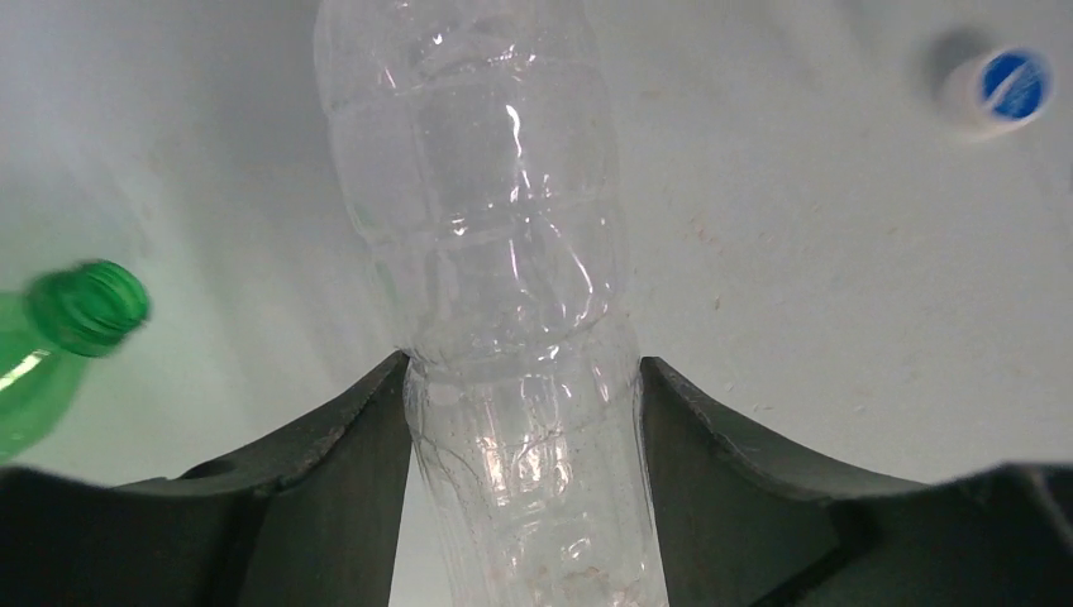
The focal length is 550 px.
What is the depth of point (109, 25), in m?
0.205
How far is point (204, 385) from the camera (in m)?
0.213
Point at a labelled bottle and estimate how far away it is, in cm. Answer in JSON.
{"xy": [467, 104], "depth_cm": 15.3}
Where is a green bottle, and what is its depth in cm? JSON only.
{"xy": [80, 309], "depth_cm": 17.5}
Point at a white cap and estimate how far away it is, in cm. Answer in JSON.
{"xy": [1000, 87], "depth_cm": 19.3}
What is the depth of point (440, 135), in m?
0.154
